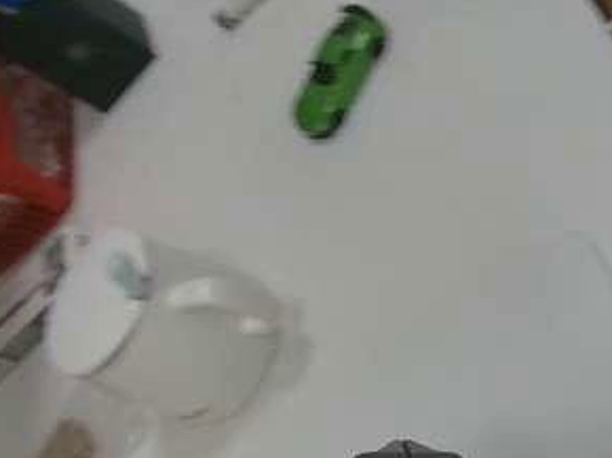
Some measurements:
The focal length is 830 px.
Q: need width of the tiny green toy car
A: 3.5 cm
Q: Please tell me the depth of the tiny green toy car as seen from the camera.
A: 49.9 cm
Q: The tiny green toy car, length end to end?
A: 8.0 cm
